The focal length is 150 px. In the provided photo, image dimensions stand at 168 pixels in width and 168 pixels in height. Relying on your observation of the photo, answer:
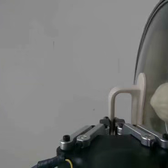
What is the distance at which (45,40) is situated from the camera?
1.685 ft

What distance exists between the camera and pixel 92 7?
1.587 ft

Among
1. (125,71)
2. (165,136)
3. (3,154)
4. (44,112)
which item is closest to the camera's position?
(165,136)

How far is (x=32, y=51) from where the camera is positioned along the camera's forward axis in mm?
523

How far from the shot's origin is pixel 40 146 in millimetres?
562

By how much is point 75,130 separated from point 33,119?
6.07 inches

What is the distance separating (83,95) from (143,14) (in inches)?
13.07

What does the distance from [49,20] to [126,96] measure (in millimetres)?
358

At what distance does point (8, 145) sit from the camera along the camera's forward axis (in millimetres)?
577

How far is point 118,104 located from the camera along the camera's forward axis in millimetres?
513

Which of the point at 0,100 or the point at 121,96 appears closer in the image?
the point at 121,96

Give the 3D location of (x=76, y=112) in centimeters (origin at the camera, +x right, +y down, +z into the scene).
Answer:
(-2.6, 10.0, 53.2)

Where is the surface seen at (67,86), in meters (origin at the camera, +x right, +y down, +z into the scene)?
(-0.055, 0.009, 0.524)

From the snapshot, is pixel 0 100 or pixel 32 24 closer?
pixel 32 24

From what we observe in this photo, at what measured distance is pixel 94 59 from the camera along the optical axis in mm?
503

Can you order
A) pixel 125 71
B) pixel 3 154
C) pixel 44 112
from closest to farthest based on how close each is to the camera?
1. pixel 125 71
2. pixel 44 112
3. pixel 3 154

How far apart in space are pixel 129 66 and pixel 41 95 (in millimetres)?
317

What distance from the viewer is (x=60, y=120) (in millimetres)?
541

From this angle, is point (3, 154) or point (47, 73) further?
point (3, 154)

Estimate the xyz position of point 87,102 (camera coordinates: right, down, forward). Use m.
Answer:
(0.013, 0.063, 0.523)

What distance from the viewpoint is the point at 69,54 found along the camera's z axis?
51.1 cm

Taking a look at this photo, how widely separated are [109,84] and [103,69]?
0.056m

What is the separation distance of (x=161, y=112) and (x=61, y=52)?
371 millimetres
